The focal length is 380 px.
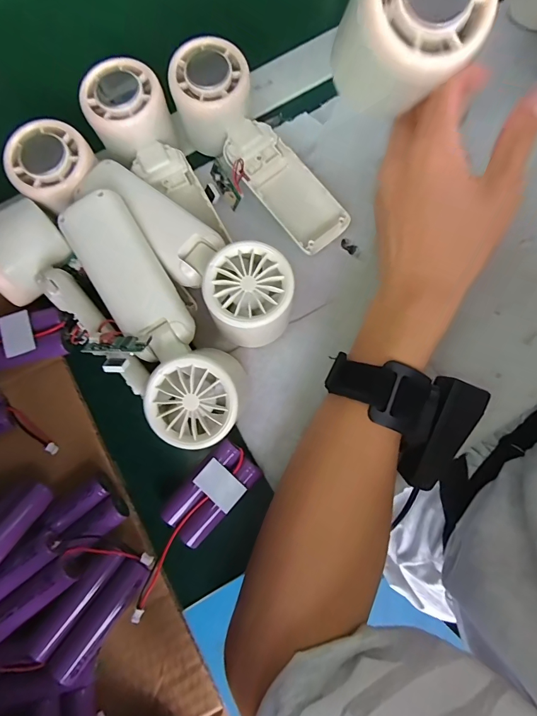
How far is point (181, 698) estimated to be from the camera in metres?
0.237

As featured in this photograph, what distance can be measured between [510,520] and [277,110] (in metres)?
0.352

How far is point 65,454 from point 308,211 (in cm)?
25.0

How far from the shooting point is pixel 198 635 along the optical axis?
0.245 metres

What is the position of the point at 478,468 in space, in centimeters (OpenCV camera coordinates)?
(18.3, 9.7, 32.8)

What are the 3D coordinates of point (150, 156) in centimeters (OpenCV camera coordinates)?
(-8.5, -14.5, 27.1)

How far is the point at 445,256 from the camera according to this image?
0.201 meters

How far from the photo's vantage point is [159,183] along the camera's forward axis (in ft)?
0.902

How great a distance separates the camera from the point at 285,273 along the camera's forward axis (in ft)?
0.731

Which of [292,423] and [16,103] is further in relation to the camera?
[16,103]

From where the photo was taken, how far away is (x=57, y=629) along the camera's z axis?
0.695ft

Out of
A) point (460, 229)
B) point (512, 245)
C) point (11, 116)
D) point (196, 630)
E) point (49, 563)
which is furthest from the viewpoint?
point (11, 116)

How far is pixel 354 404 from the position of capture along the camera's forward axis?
210 millimetres

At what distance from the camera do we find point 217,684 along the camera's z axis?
0.239 meters

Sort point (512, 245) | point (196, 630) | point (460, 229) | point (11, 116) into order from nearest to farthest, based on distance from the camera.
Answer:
point (460, 229) → point (196, 630) → point (512, 245) → point (11, 116)

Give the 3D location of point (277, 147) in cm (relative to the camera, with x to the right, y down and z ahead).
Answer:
(0.7, -16.0, 28.4)

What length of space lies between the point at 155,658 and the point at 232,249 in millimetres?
264

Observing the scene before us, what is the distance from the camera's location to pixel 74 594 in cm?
22.0

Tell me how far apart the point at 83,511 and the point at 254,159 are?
0.903 ft

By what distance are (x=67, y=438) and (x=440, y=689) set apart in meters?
0.257

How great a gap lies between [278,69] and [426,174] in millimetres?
202

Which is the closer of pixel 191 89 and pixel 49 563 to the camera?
pixel 49 563

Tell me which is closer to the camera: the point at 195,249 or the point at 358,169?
the point at 195,249
